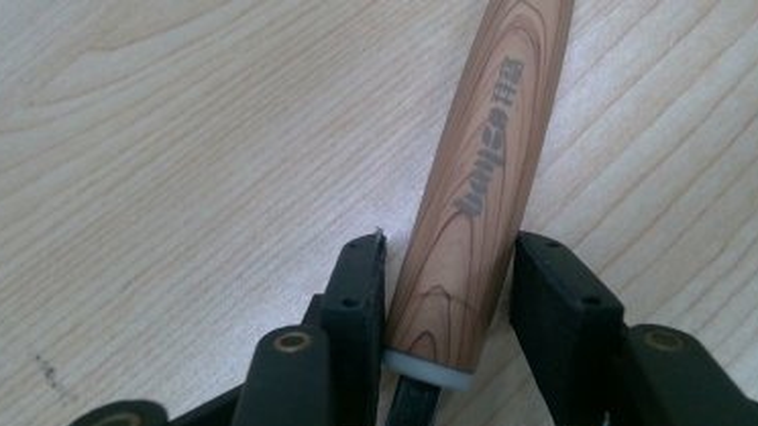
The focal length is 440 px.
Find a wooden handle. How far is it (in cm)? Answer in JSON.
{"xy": [479, 180], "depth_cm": 8.7}
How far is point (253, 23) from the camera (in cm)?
12.6
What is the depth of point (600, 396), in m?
0.073
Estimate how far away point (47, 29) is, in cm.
12.8
